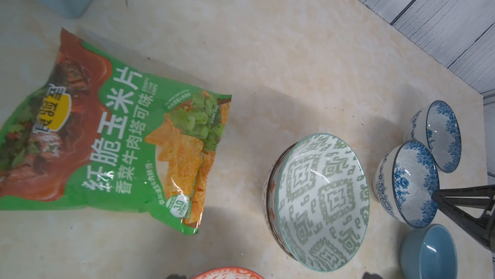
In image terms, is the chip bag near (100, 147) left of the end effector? Yes
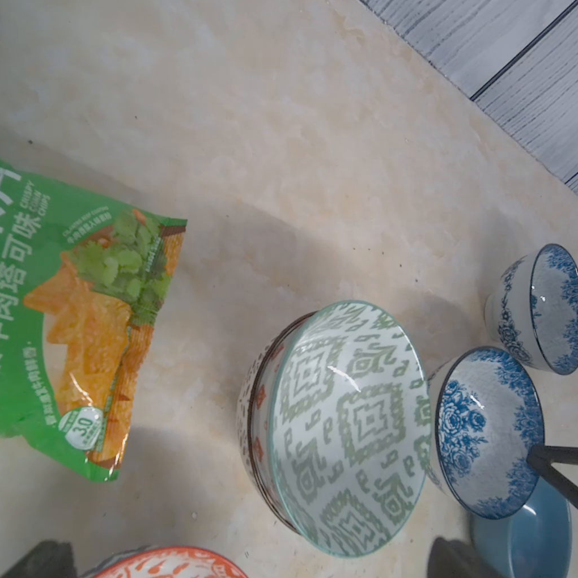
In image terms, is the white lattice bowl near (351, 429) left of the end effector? No
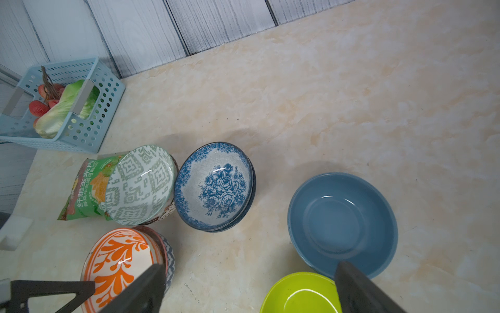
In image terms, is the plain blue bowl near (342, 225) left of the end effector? No
